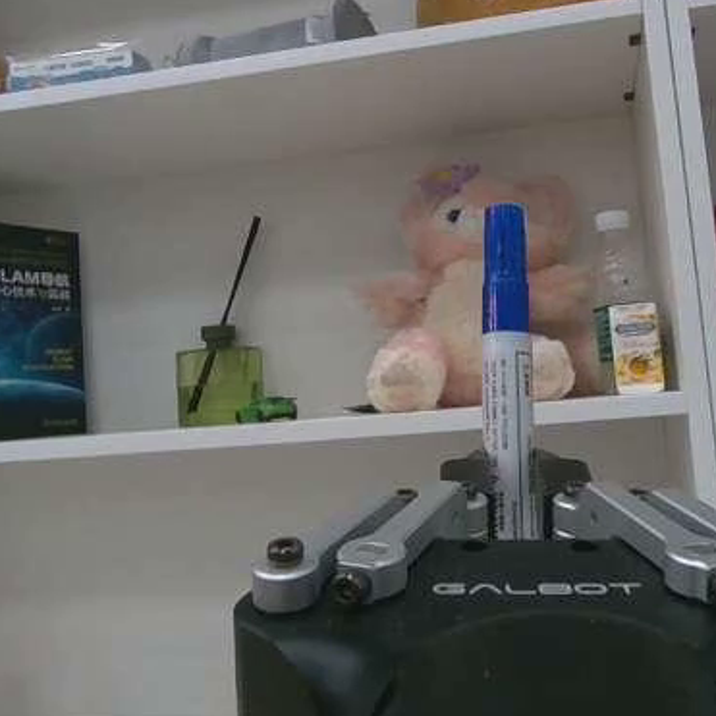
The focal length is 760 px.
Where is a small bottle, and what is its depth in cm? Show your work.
Location: (236, 381)
Opposite edges: (178, 376), (261, 373)
Span in pixels = sqrt((261 - 178)^2 + (376 - 373)^2) = 83 px
Real span ≈ 9.6 cm
Depth = focal length * real span / span in pixels = 760 * 9.6 / 83 = 87.9 cm
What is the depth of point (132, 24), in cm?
97.6
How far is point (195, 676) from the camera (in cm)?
87.3
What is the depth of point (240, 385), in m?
0.861
